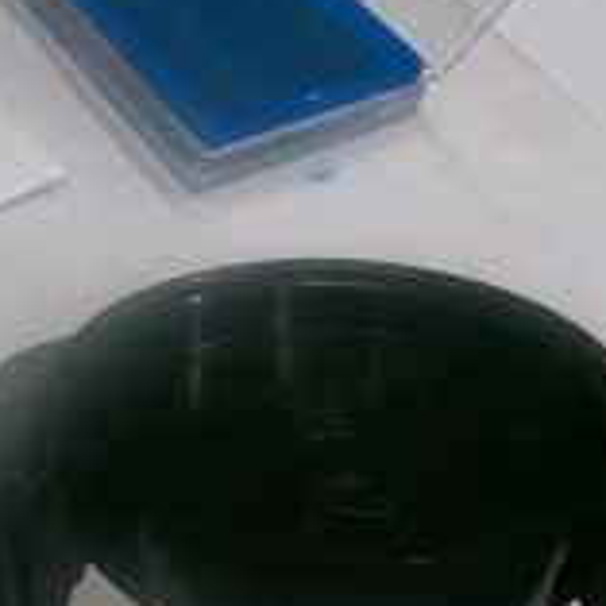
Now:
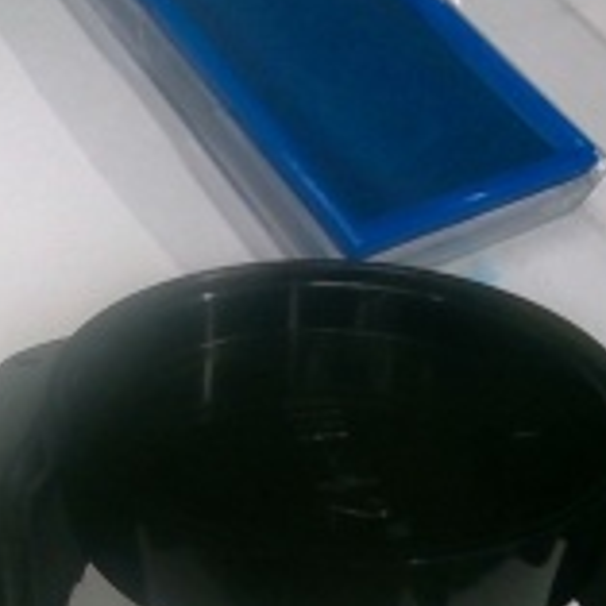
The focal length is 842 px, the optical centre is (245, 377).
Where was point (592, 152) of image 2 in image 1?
[417, 62]
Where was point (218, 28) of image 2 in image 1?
out of view
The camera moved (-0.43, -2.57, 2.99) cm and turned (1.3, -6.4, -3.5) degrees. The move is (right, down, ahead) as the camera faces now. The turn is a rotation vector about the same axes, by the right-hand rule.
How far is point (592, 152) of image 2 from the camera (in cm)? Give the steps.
Match in image 1: (417, 62)
Lens distortion: small
Corrected for the turn = (417, 62) rotated by (-1.3, 6.4, 3.5) degrees = (535, 88)
Shift in y = 88 - 152 = -64 px
Pixels from centre = 88 - 377 = -289 px
Depth = (focal length * move down - pixels from centre * move ahead) / shift = (842 * (-2.57) - (-289) * 2.99) / (-64) = (-2163.94 - (-864.11)) / (-64) = -1299.83 / (-64) = 20.3 cm
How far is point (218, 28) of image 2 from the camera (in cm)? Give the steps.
Match in image 1: out of view, so can't triangulate
Depth by eye: about 20.0 cm
